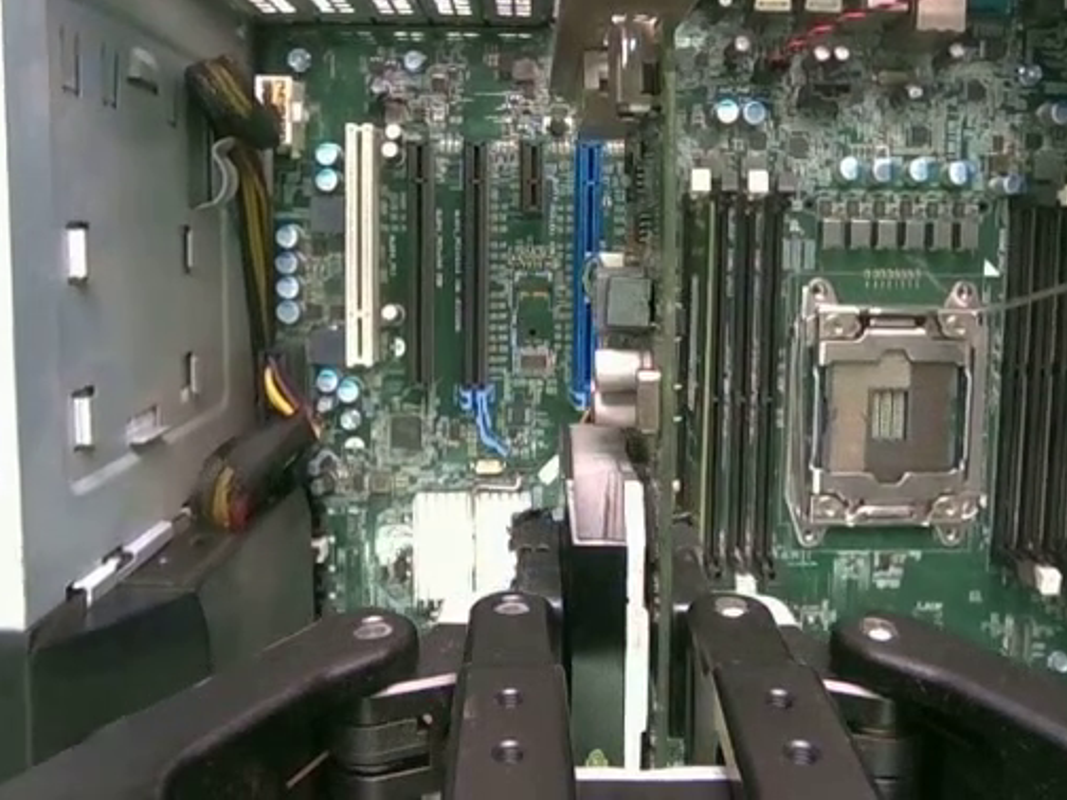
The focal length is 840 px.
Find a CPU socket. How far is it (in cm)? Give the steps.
Pixel: (888, 377)
Opposite edges: (886, 525), (889, 307)
Span in pixels = sqrt((889 - 886)^2 + (525 - 307)^2) = 218 px
Actual span: about 8.3 cm
Distance = focal length * actual span / span in pixels = 840 * 8.3 / 218 = 32.0 cm
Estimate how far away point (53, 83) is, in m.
0.18
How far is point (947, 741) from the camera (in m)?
0.09
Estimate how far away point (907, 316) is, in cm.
31.1
